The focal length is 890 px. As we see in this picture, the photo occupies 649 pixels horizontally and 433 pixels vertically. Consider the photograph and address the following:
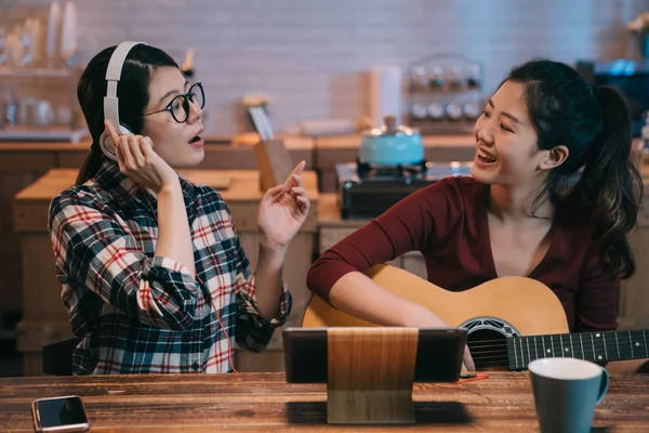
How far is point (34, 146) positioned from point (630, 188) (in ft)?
11.1

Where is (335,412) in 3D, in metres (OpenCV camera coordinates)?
(0.02, 0.32, 1.42)

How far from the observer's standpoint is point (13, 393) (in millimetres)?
1531

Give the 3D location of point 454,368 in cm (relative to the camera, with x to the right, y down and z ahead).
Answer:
(21, 25, 143)

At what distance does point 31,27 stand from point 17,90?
0.50 metres

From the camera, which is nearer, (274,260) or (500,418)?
(500,418)

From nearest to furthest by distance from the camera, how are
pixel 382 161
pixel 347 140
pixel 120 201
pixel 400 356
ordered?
pixel 400 356 < pixel 120 201 < pixel 382 161 < pixel 347 140

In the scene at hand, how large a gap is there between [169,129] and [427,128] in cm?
344

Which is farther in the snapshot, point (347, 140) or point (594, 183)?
point (347, 140)

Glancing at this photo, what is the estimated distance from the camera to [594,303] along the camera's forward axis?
2090 millimetres

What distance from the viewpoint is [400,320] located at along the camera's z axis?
187 cm

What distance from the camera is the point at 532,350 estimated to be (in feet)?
5.79

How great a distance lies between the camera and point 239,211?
3324mm

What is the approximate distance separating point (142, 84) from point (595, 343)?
1.07 metres

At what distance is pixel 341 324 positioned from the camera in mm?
1991

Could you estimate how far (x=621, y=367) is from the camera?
6.30 ft

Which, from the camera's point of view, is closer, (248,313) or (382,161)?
(248,313)

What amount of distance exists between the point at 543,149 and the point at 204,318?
0.86 metres

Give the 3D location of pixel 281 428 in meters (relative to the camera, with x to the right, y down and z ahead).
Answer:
(-0.07, 0.33, 1.39)

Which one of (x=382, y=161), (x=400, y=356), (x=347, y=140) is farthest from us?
(x=347, y=140)

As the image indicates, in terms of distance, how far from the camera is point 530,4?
17.7ft

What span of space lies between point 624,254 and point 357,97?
3463mm

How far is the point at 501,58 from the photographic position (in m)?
5.45
